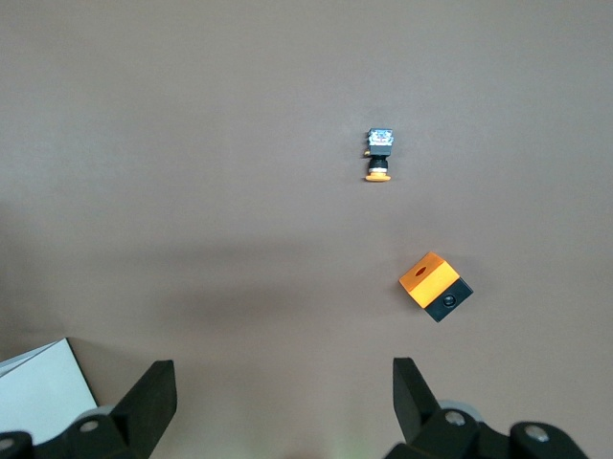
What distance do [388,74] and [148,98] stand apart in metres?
0.379

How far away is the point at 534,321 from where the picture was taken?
61.8cm

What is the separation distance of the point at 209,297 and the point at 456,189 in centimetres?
44.5

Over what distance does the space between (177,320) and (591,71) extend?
772mm

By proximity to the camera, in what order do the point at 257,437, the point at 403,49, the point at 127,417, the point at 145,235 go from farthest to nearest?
the point at 257,437, the point at 145,235, the point at 403,49, the point at 127,417

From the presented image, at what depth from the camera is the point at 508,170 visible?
1.916ft

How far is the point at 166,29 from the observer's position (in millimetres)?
571

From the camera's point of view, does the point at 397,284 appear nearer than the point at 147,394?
No

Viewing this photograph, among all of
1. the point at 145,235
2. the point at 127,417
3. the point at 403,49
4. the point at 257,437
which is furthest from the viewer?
the point at 257,437

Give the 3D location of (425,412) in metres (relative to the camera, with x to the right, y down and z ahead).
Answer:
(0.036, 0.056, 0.114)

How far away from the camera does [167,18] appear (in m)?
0.568

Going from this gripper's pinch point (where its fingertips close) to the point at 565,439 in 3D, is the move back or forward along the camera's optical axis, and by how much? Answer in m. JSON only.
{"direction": "back", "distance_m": 0.069}

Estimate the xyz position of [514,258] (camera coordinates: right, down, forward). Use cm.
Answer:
(33.8, 4.5, 60.4)

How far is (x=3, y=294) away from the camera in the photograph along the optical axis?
64.2 cm

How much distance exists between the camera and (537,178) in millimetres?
584

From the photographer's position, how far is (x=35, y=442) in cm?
53.0

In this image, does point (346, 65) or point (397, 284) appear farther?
point (397, 284)

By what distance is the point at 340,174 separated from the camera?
59.4cm

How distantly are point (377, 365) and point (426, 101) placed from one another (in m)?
0.444

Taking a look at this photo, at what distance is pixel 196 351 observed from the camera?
64.5 centimetres

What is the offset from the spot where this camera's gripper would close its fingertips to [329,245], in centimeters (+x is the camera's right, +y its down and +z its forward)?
(4.6, -3.6, 44.7)

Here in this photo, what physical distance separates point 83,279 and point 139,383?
598 mm

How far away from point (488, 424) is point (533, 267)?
290 mm

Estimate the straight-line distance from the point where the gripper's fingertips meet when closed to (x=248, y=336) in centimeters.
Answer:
49.8

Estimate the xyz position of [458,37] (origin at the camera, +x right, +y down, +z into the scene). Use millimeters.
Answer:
(227, -294, 558)

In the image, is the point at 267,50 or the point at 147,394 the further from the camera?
the point at 267,50

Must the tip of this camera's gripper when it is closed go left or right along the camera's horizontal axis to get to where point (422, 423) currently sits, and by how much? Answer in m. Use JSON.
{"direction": "right", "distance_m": 0.047}
